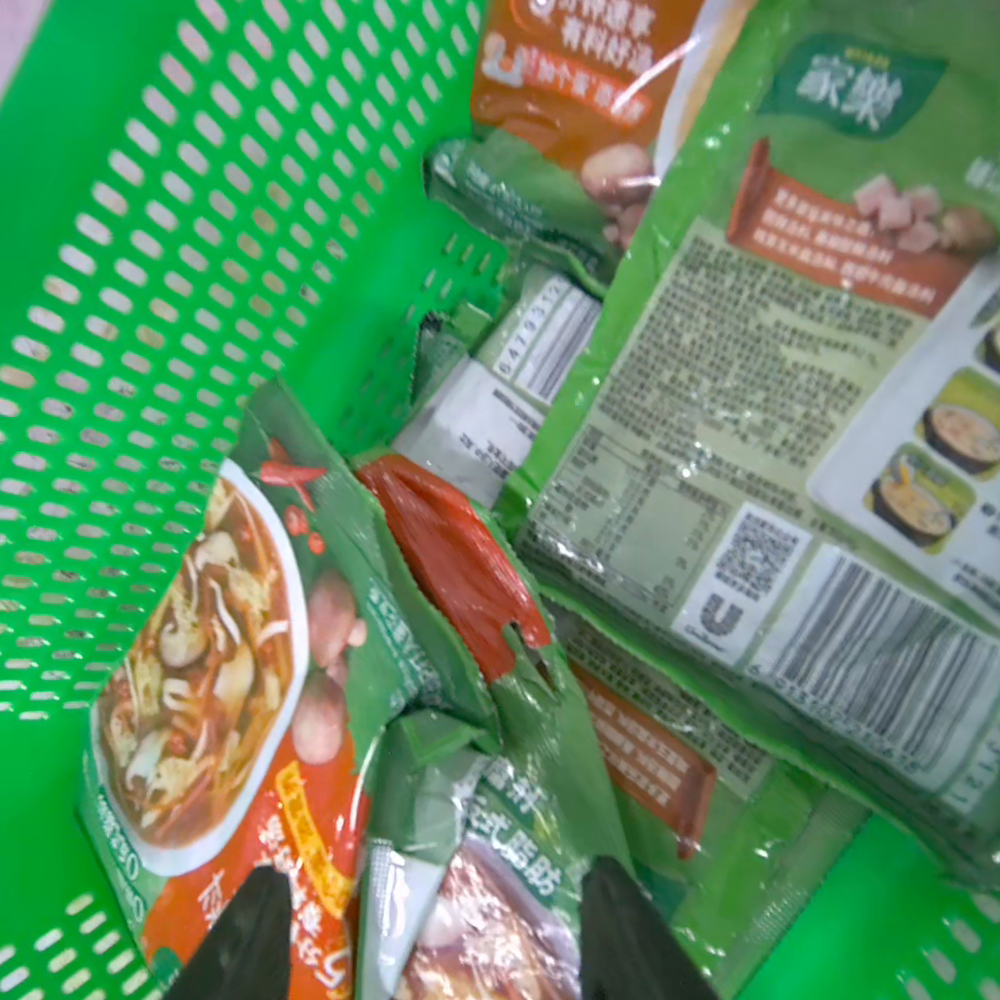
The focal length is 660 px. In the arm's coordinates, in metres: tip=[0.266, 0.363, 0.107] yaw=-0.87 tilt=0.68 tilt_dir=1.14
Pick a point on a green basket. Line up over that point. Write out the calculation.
Green basket: pixel (191, 235)
Spot straight below the gripper: (492, 819)
Error right in the image ≈ -0.073 m
Error up in the image ≈ 0.124 m
Image right, in the arm's axes = (cos(yaw), sin(yaw)) = (cos(-0.87), sin(-0.87)) = (0.645, -0.764)
Image up, in the arm's axes = (-sin(yaw), cos(yaw)) = (0.764, 0.645)
Move = error right × image right + error up × image up = -0.073 × (0.645, -0.764) + 0.124 × (0.764, 0.645) = (0.048, 0.136) m
Goal = tip + move = (0.266, 0.363) + (0.048, 0.136) = (0.314, 0.499) m
Length of the move = √(0.048² + 0.136²) = 0.144 m
Lined up to begin with (within 0.02 m)? 0.144 ≥ 0.02, so no
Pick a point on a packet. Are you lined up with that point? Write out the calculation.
Packet: pixel (971, 361)
Spot straight below the gripper: (492, 819)
Error right in the image ≈ 0.092 m
Error up in the image ≈ 0.084 m
Image right, in the arm's axes = (cos(yaw), sin(yaw)) = (cos(-0.87), sin(-0.87)) = (0.645, -0.764)
Image up, in the arm's axes = (-sin(yaw), cos(yaw)) = (0.764, 0.645)
Move = error right × image right + error up × image up = 0.092 × (0.645, -0.764) + 0.084 × (0.764, 0.645) = (0.124, -0.016) m
Goal = tip + move = (0.266, 0.363) + (0.124, -0.016) = (0.390, 0.347) m
Length of the move = √(0.124² + (-0.016)²) = 0.125 m
Lined up (within 0.02 m)? 0.125 ≥ 0.02, so no
